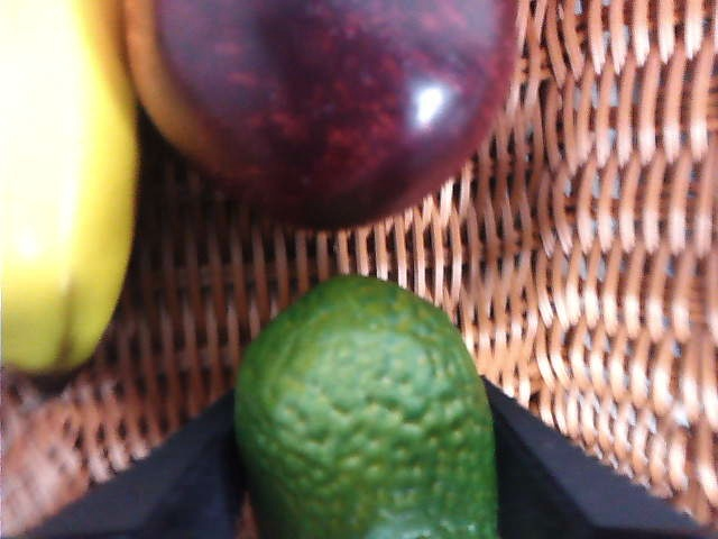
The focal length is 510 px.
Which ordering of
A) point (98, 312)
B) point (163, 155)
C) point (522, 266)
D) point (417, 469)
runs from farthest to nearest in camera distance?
point (522, 266), point (163, 155), point (98, 312), point (417, 469)

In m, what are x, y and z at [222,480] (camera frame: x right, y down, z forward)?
(-0.027, 0.039, 0.096)

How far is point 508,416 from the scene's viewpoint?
9.9 cm

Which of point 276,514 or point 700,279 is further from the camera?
point 700,279

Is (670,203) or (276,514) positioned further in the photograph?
(670,203)

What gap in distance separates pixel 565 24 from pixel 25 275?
0.131 m

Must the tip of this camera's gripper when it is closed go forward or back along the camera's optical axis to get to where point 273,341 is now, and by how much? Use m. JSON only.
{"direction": "back", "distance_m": 0.034}

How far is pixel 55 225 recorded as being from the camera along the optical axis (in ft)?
0.295

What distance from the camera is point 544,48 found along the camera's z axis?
134mm

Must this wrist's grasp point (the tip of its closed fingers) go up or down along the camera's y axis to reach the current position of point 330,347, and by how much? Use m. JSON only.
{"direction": "up", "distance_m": 0.017}

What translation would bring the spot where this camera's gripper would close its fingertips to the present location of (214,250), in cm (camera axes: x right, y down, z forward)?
(-4.1, -3.5, 1.1)

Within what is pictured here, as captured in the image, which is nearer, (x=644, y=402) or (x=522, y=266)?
(x=644, y=402)

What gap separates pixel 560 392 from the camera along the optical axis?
0.149 m

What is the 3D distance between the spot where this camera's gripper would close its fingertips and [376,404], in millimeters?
45

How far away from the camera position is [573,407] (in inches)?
5.75

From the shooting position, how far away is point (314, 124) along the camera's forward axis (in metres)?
0.077

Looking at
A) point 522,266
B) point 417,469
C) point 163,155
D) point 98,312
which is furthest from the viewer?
point 522,266

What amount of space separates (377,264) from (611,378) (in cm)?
6.9

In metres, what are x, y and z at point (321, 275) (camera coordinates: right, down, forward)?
(-0.013, 0.002, 0.141)

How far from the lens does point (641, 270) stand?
123 millimetres

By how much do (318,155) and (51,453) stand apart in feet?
0.366

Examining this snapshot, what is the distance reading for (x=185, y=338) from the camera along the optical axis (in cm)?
13.8

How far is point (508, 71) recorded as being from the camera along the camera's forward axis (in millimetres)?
88

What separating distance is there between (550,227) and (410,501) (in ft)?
0.293

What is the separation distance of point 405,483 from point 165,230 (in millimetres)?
89

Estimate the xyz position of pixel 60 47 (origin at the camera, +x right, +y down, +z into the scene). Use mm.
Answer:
(-51, -37, 85)

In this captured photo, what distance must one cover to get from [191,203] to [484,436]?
0.090 metres
